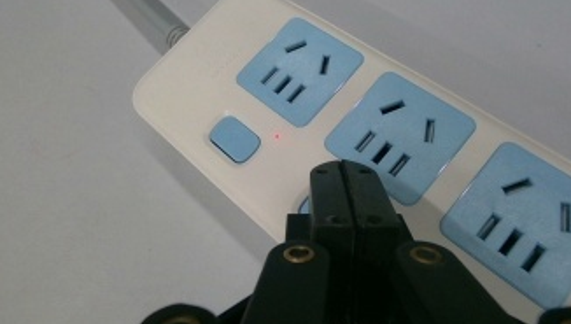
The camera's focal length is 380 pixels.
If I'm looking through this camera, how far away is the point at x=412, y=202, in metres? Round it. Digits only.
0.11

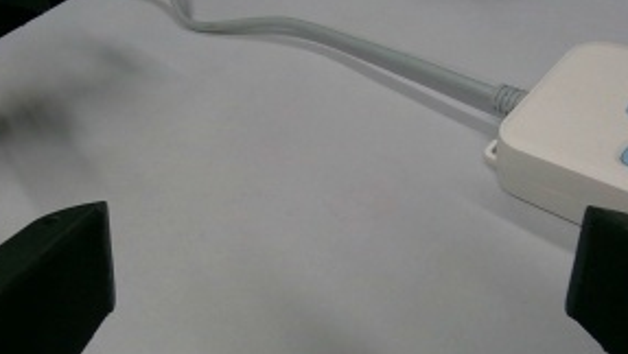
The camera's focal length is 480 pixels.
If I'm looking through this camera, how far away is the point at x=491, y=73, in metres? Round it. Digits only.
0.25

